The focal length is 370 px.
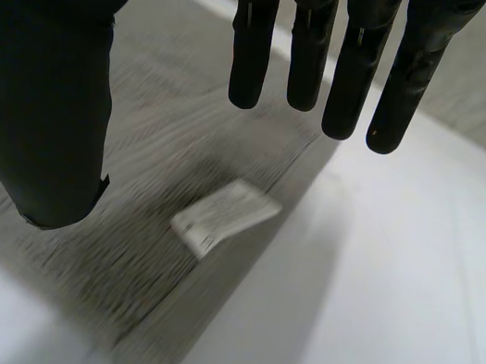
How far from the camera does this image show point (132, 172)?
0.604 feet

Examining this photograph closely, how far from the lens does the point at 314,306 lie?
0.540 ft

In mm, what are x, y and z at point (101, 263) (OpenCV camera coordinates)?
(-54, 31, 139)

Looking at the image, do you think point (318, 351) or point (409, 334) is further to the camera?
point (409, 334)

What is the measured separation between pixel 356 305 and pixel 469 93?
502mm

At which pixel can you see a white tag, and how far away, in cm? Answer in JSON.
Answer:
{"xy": [225, 215], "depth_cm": 18.7}

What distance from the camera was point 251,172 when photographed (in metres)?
0.226

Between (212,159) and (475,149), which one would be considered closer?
(212,159)

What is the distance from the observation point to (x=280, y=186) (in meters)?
0.229

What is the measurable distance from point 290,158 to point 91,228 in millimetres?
152

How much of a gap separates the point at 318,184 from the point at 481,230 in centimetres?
16.6

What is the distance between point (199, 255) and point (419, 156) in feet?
1.026

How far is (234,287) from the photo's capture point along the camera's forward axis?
0.155 meters

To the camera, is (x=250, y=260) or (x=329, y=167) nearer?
(x=250, y=260)

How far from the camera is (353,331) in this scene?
16.3cm

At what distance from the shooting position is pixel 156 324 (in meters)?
0.129

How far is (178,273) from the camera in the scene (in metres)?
0.149

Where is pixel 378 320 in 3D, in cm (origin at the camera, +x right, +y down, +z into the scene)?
(6.6, 6.7, 17.4)
